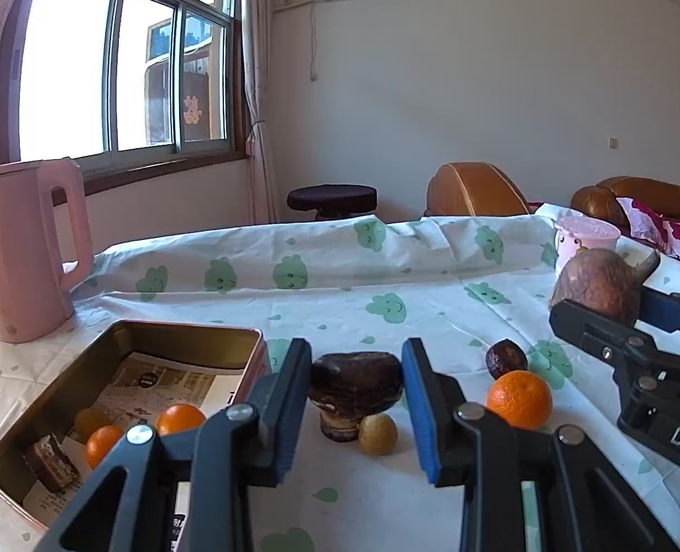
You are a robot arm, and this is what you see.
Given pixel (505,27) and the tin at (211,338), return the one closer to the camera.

the tin at (211,338)

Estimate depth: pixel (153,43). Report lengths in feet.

4.2 ft

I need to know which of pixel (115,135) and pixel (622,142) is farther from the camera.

pixel (622,142)

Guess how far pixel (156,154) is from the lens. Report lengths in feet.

4.9 ft

